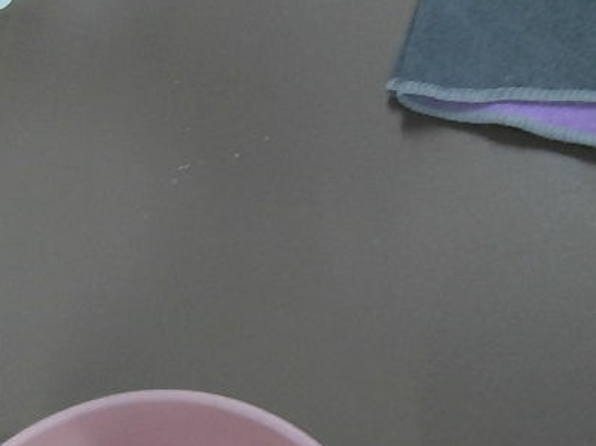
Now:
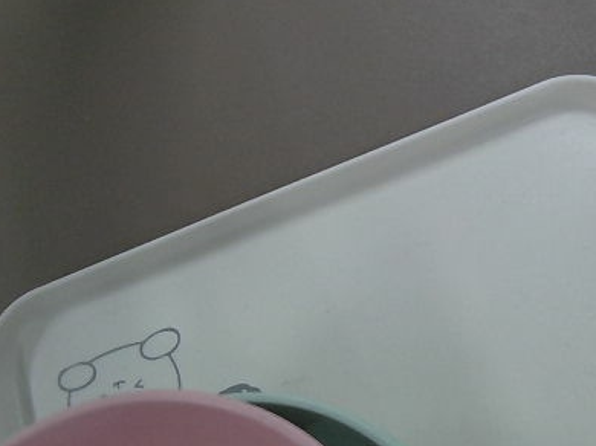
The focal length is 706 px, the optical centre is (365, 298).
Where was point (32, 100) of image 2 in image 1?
out of view
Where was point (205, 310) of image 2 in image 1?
out of view
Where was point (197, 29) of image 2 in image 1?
out of view
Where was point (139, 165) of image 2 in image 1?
out of view
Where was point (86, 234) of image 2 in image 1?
out of view
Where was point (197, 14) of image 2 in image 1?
out of view
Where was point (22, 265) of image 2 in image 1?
out of view
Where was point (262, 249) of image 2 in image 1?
out of view
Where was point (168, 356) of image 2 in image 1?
out of view
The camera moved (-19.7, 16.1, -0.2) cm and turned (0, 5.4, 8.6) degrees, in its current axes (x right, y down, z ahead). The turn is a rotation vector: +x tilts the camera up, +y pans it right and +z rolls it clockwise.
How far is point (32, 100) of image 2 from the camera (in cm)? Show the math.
Same point in image 1: out of view, so can't triangulate
Depth by eye ≈ 35.9 cm
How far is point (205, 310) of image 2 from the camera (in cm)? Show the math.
Same point in image 1: out of view, so can't triangulate
Depth by eye ≈ 31.2 cm
